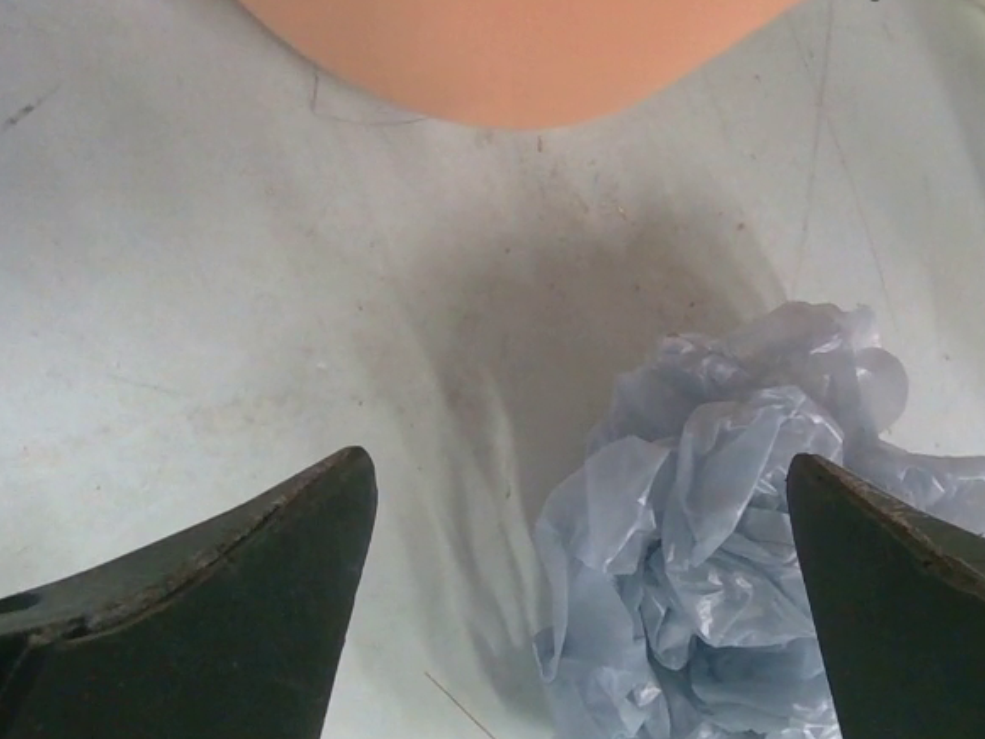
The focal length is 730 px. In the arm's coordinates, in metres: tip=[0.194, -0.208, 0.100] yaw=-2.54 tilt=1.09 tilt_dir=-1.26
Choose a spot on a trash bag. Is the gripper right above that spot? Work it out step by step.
Trash bag: at (682, 663)
Spot straight below the gripper: (435, 478)
Offset right in the picture ≈ 0.067 m
Offset up in the picture ≈ -0.057 m
Picture right, in the arm's axes = (cos(yaw), sin(yaw)) = (cos(-2.54), sin(-2.54)) = (-0.824, -0.566)
Picture up, in the arm's axes = (-sin(yaw), cos(yaw)) = (0.566, -0.824)
Move = offset right × picture right + offset up × picture up = 0.067 × (-0.824, -0.566) + (-0.057) × (0.566, -0.824) = (-0.087, 0.009) m
New position = tip + move = (0.194, -0.208) + (-0.087, 0.009) = (0.107, -0.199) m
Distance to move = √((-0.087)² + 0.009²) = 0.087 m
Lined up (within 0.02 m)? 0.087 ≥ 0.02, so no
